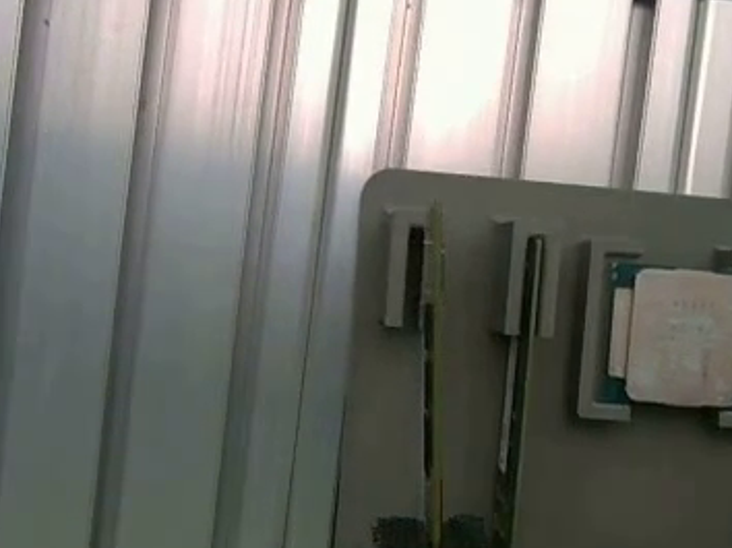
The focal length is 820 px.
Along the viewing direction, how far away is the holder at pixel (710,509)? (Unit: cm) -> 26.8 centimeters
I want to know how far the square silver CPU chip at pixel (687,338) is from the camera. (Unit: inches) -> 10.0 inches
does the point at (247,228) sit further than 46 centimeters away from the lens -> No
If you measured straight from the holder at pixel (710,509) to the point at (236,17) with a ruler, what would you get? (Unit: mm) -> 229 millimeters
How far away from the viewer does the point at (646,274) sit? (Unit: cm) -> 25.4 centimeters
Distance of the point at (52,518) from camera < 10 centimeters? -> No
